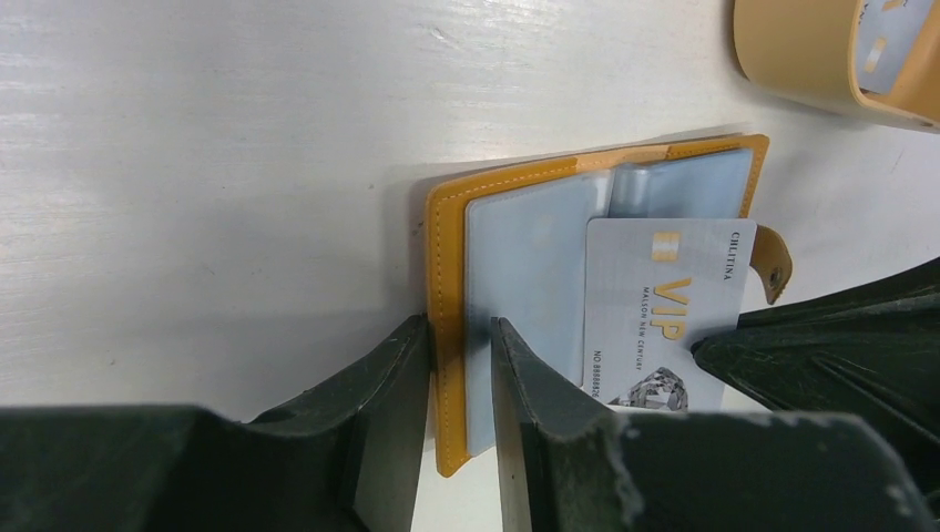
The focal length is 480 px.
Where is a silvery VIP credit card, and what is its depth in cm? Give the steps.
Location: (667, 265)
Edges: (586, 312), (738, 315)
Apparent size = sqrt((738 - 586)^2 + (315 - 312)^2) = 152 px
Physical size ≈ 5.3 cm
Distance = focal length * physical size / apparent size = 480 * 5.3 / 152 = 16.7 cm
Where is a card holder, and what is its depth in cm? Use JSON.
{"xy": [488, 183], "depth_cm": 13.7}
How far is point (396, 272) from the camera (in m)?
0.139
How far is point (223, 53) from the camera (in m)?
0.095
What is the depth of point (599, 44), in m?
0.144
